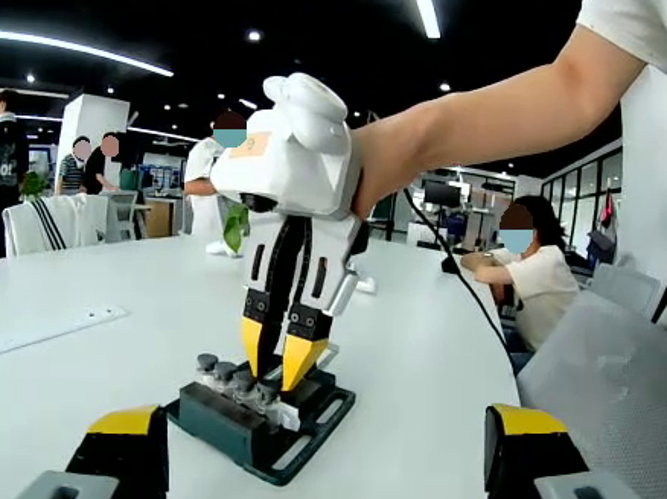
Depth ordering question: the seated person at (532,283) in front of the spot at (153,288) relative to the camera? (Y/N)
N
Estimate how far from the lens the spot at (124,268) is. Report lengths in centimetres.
68.0 centimetres
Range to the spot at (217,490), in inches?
6.8 inches
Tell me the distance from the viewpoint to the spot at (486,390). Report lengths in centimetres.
36.1 centimetres
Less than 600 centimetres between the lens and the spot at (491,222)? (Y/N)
Y
